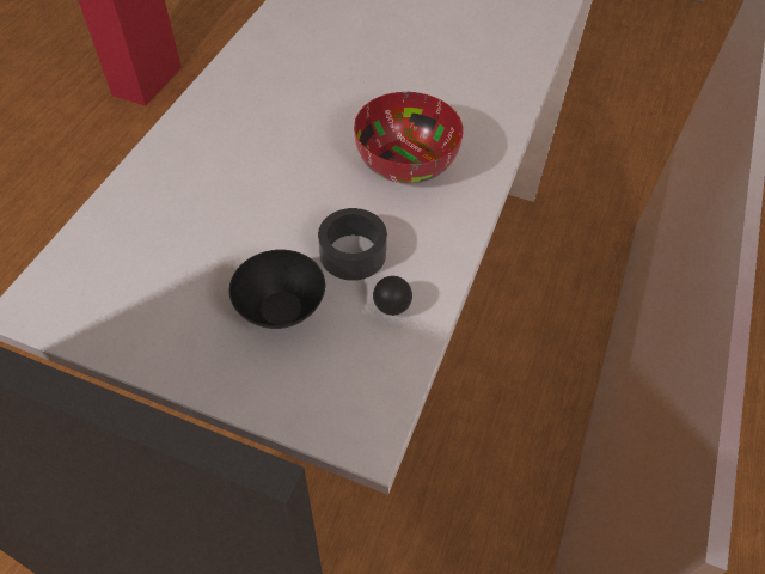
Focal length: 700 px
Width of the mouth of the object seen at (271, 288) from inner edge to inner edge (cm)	12.9 cm
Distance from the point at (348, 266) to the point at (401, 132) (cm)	32.8 cm
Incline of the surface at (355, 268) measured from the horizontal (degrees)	90 deg
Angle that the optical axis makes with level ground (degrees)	54 deg
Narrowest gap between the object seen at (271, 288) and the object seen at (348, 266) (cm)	3.3 cm
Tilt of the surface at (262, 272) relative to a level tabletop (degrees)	56 deg
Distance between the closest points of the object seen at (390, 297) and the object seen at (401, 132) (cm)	18.9 cm
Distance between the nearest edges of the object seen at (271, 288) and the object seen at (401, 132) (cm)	20.9 cm
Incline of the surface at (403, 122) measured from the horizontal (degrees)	54 deg
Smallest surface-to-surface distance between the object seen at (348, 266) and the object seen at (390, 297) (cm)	3.5 cm
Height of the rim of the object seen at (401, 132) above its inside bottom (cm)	7.5 cm
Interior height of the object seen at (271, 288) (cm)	5.3 cm
